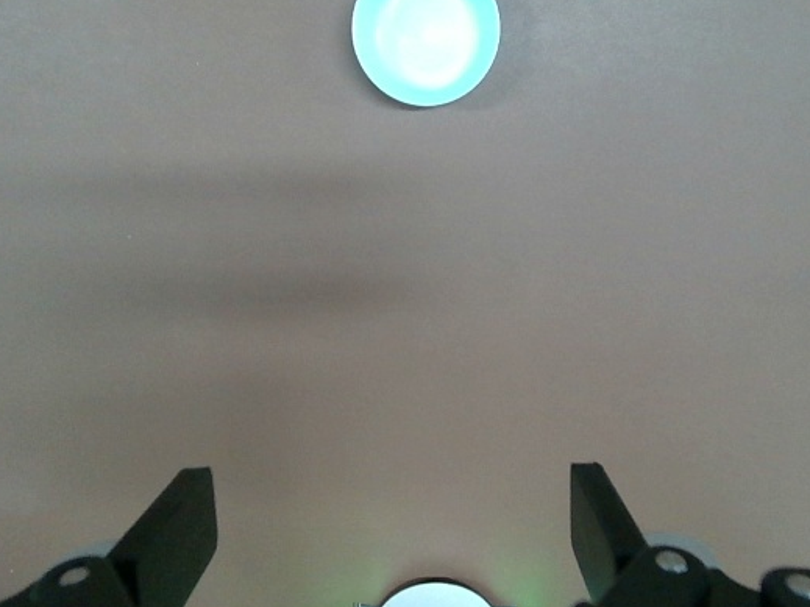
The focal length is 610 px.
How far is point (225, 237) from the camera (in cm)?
57.5
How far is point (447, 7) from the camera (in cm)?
51.9
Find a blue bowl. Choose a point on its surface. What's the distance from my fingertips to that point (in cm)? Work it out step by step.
Where the fingertips would meet: pixel (393, 475), depth ≈ 16.4 cm
Blue bowl: pixel (426, 31), depth ≈ 52.5 cm
Forward = object depth - fingertip depth = 52.5 - 16.4 = 36.1 cm
Right of the fingertips ≈ 0.5 cm
Down from the fingertips ≈ -25.4 cm
Straight-line distance = √(forward² + right² + down²) = √(36.1² + 0.5² + (-25.4)²) = 44.1 cm
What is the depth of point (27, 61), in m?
0.535
